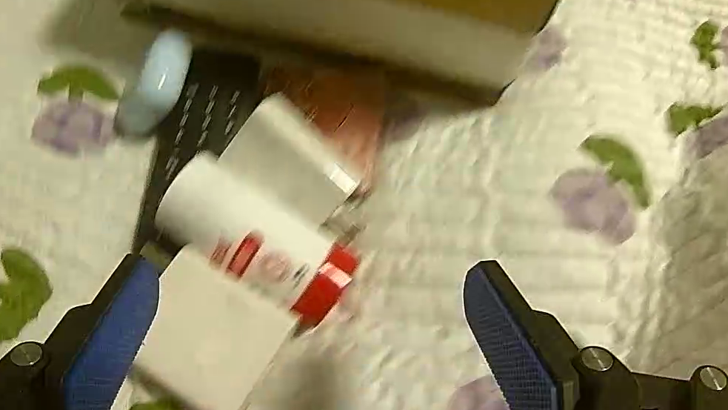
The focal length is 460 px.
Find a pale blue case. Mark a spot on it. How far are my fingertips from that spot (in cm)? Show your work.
Where the fingertips would meet: at (316, 265), depth: about 12.9 cm
Pale blue case: at (157, 82), depth: about 20.0 cm
Forward = object depth - fingertip depth = 20.0 - 12.9 = 7.1 cm
Right of the fingertips: about -7.2 cm
Down from the fingertips: about -6.2 cm
Distance = sqrt(forward^2 + right^2 + down^2) = sqrt(7.1^2 + (-7.2)^2 + (-6.2)^2) = 11.9 cm
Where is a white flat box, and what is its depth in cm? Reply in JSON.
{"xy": [211, 338], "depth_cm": 13.9}
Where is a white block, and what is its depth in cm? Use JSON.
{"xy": [292, 161], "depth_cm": 17.5}
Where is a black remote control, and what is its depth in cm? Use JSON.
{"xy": [205, 121], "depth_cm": 21.1}
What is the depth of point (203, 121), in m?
0.211
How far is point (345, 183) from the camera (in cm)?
17.6
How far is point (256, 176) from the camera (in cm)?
17.7
